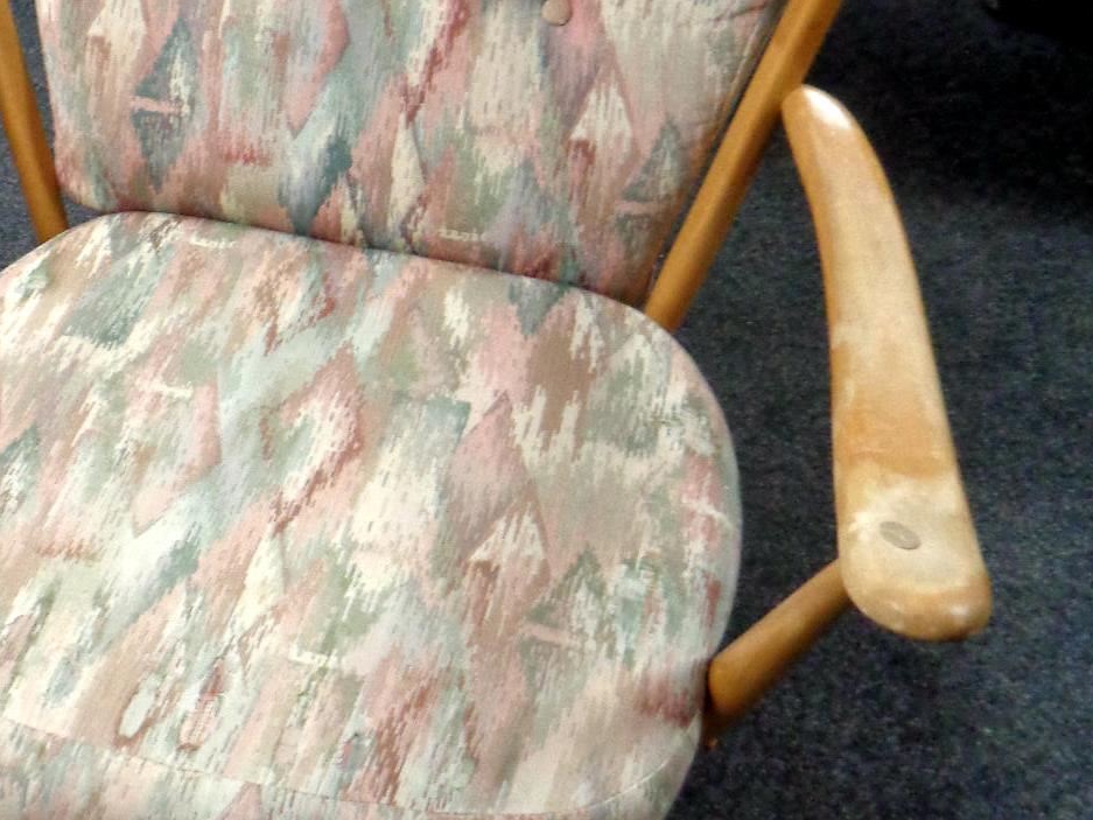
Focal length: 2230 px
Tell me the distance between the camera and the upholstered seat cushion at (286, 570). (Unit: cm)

approximately 123.3 cm

